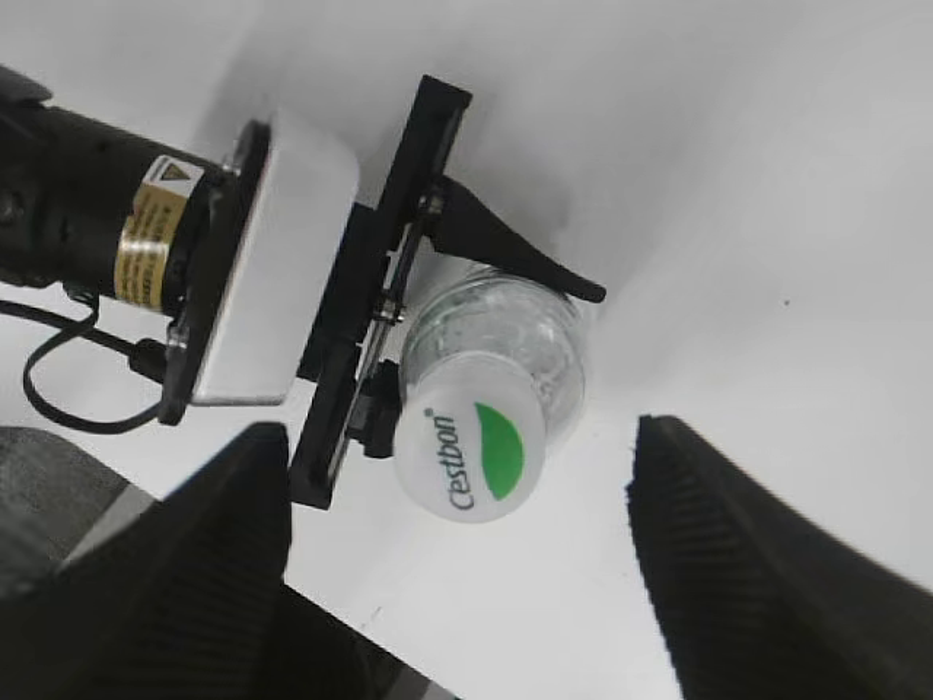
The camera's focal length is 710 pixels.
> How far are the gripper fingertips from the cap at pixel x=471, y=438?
approx 2.7 centimeters
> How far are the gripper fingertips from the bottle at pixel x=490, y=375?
approx 3.6 centimeters
